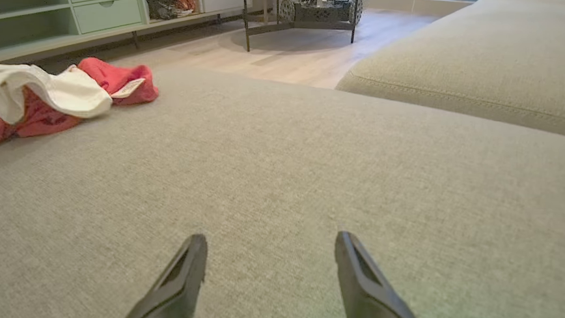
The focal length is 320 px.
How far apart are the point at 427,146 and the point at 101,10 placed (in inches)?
86.99

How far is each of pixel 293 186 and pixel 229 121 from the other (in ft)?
0.358

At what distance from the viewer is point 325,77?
1.688 meters

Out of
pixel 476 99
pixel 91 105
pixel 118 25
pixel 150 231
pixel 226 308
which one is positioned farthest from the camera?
pixel 118 25

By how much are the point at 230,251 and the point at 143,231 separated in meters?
0.049

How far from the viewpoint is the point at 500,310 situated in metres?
0.113

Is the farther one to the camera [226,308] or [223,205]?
[223,205]

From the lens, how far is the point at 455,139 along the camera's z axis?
0.783 ft

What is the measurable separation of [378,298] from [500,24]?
821 mm

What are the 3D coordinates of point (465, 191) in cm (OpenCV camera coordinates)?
(9.9, 1.8, 17.7)

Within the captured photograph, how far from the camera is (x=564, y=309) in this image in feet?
0.369

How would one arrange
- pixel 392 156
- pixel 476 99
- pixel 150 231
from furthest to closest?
1. pixel 476 99
2. pixel 392 156
3. pixel 150 231

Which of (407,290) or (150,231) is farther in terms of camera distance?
(150,231)

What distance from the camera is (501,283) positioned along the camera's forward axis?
12.3 centimetres

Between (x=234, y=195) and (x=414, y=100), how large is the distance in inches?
15.66

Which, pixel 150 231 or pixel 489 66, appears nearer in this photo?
pixel 150 231

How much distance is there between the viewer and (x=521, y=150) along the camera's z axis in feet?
0.742

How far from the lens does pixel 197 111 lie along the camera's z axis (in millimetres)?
295

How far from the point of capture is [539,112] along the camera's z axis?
421mm

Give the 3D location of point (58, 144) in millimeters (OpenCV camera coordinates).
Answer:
(-176, -12, 248)

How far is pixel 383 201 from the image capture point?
17.0 cm

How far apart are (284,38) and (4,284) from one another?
8.291ft

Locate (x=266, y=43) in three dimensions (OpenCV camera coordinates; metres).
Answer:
(-0.113, -0.770, 2.348)
